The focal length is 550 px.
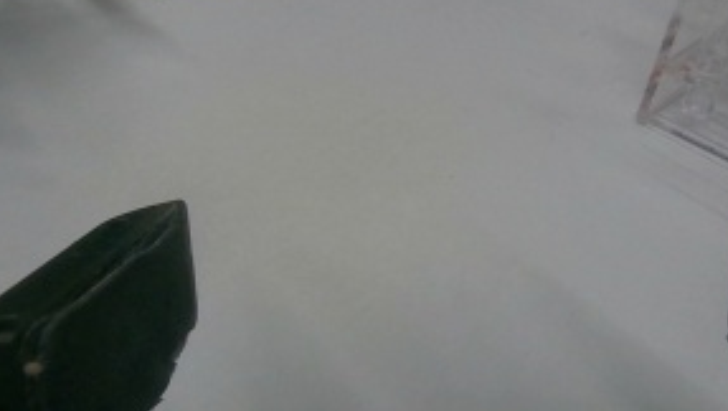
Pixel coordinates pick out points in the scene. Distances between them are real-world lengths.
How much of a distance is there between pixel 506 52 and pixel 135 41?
8.19 inches

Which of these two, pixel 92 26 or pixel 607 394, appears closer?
pixel 607 394

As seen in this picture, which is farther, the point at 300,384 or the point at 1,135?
the point at 1,135

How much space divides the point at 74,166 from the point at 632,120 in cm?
24.8

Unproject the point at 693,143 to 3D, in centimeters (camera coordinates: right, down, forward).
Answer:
(14.7, -2.8, 23.4)

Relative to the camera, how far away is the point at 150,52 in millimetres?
309

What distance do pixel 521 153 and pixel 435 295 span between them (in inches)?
3.40

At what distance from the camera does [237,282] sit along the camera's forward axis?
0.19m

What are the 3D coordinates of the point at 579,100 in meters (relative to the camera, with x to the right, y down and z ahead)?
(0.106, -0.052, 0.263)

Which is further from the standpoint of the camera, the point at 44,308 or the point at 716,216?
the point at 716,216

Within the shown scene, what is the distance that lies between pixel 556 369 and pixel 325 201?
10.5 centimetres

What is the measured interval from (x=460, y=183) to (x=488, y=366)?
8.2cm

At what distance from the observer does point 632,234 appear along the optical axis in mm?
199

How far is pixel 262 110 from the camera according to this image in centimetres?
26.5

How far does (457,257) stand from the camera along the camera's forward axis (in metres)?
0.20

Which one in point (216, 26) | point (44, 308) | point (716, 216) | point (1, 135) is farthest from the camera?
point (216, 26)

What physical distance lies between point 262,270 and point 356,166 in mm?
63

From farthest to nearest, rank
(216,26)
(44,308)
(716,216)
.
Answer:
(216,26) > (716,216) > (44,308)

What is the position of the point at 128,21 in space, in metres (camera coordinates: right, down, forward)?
(-0.141, -0.110, 0.337)

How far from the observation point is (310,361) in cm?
16.9

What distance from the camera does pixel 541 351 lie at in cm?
16.7

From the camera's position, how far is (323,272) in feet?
0.63

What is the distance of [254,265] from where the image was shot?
0.20 metres
